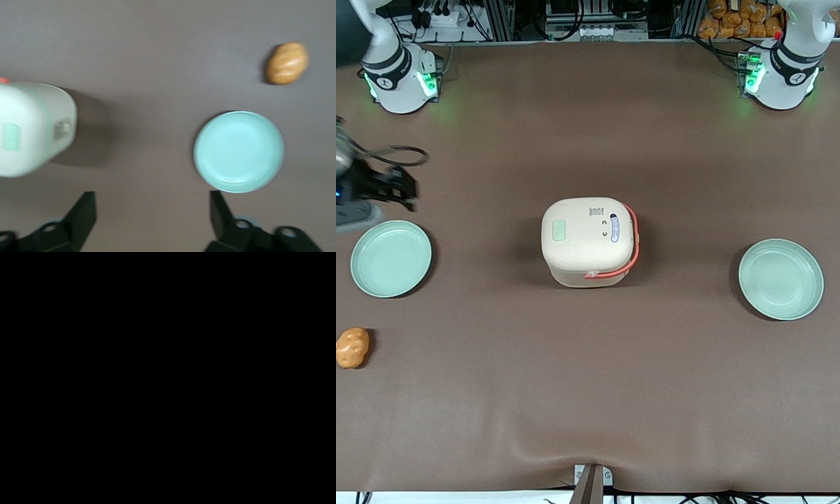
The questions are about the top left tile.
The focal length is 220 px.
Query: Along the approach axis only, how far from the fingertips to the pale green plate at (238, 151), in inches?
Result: Approximately 14.2 in.
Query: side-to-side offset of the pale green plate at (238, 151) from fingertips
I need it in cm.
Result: Right 17.5 cm.
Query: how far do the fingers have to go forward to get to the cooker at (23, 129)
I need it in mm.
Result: Approximately 202 mm.
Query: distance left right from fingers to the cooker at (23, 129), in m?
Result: Left 0.228 m.
